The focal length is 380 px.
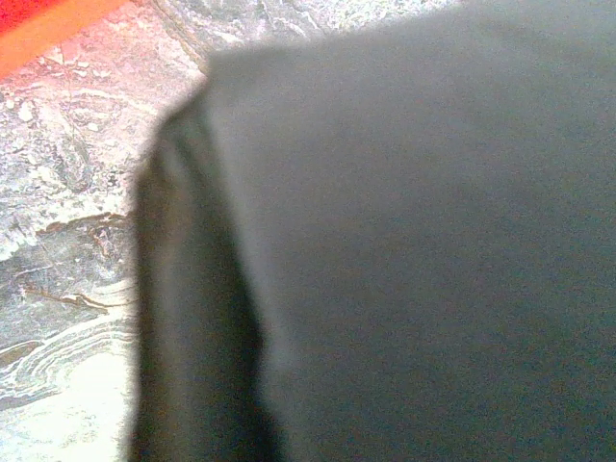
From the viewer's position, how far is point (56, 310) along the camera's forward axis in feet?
0.419

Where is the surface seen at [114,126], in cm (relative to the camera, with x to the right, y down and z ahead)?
(-6.9, -3.6, 13.0)

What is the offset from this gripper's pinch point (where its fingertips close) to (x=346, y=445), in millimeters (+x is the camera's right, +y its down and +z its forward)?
(4, -4, -38)

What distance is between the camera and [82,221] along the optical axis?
0.421 feet

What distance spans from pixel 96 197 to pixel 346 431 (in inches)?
4.55

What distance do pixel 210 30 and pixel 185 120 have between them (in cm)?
3.6

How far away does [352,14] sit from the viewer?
175mm

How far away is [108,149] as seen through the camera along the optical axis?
130 millimetres

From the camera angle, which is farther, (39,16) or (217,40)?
(217,40)

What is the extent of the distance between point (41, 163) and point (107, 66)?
0.038 meters

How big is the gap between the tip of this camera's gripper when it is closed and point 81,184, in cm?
10.0

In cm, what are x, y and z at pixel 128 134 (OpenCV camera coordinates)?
(-6.5, -3.4, 13.2)

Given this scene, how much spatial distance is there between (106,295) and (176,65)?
3.43 inches

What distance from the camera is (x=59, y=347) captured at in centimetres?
13.0

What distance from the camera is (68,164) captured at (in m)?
0.124

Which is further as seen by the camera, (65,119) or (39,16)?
(65,119)

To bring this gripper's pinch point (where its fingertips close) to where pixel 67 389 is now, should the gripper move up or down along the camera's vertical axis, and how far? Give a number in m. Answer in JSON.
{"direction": "down", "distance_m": 0.021}

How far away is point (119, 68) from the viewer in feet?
0.420

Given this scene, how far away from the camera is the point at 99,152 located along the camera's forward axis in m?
0.128

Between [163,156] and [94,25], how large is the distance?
0.046 meters

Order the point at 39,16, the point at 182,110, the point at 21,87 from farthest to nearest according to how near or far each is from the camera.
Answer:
1. the point at 182,110
2. the point at 21,87
3. the point at 39,16

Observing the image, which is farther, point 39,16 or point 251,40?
point 251,40

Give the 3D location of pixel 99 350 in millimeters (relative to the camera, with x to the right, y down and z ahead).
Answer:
(-78, 44, 137)

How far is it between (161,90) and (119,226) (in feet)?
0.168

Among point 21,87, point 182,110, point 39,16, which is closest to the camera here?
point 39,16

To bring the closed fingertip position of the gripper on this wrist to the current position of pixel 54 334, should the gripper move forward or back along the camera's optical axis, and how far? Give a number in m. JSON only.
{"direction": "forward", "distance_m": 0.035}

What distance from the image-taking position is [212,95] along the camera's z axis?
0.470 ft
